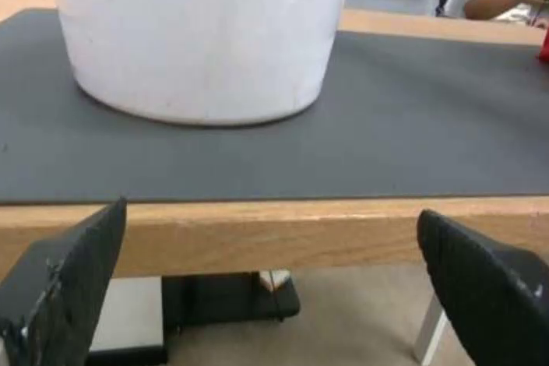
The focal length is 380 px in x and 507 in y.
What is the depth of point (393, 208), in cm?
20.1
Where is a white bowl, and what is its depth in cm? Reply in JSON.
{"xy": [191, 31], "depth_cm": 21.4}
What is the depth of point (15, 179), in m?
0.185
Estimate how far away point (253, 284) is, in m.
1.362
